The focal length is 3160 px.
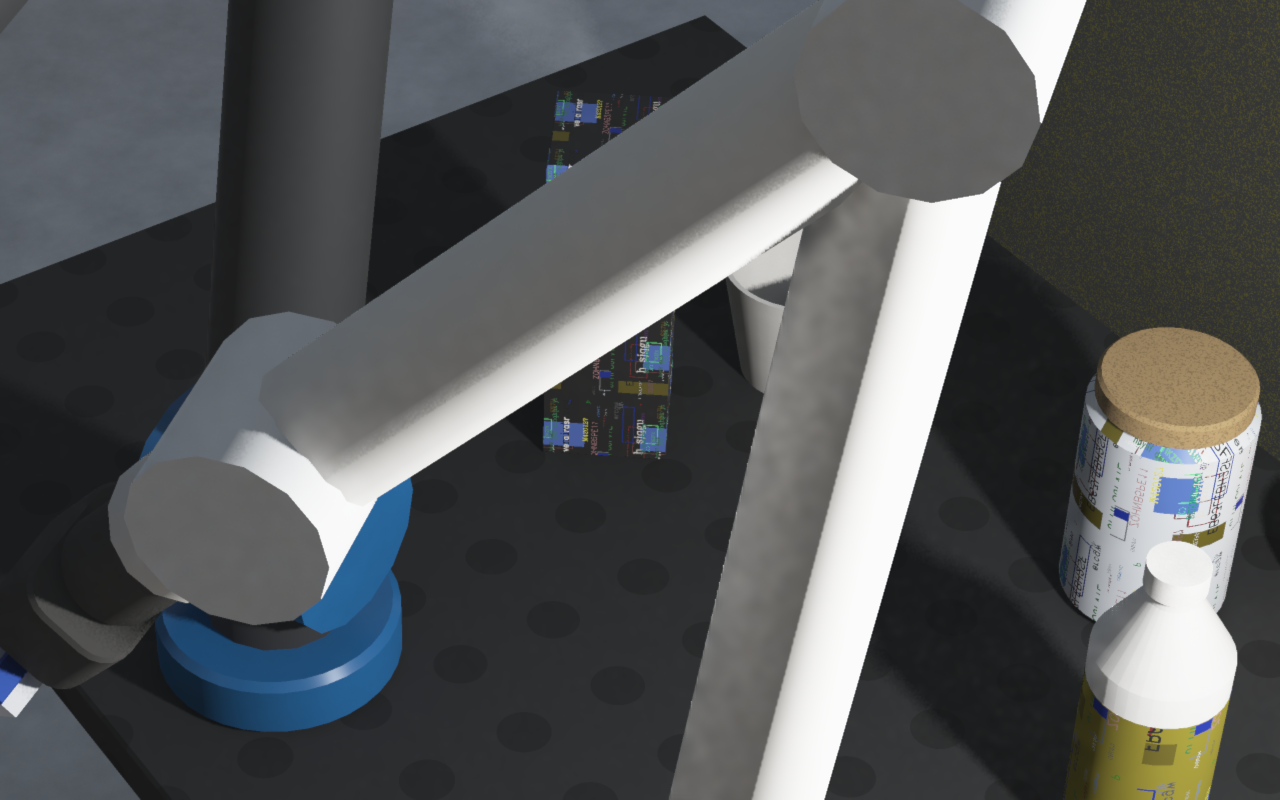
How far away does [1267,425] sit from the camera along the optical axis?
1.998 meters

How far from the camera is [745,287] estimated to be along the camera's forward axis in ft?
5.870

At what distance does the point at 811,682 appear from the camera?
109.0cm

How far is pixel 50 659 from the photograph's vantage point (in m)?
1.162

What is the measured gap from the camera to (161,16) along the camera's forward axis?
3132 mm

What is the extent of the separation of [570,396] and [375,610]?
18.8 cm

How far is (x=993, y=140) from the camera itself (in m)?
0.908

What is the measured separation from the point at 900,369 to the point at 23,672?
37.9cm

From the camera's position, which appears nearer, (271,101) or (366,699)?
(271,101)

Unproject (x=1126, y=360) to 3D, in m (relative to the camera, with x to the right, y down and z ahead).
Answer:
(0.244, -0.020, 1.586)

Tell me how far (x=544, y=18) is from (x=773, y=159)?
223.5cm

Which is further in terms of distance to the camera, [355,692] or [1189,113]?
[1189,113]

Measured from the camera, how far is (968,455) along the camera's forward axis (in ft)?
5.733

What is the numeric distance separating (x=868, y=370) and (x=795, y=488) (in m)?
0.059

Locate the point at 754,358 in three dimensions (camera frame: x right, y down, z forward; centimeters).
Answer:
(6.4, -2.3, 176.6)

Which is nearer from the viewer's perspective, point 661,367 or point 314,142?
point 314,142

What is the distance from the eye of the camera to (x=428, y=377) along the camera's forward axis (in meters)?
1.004
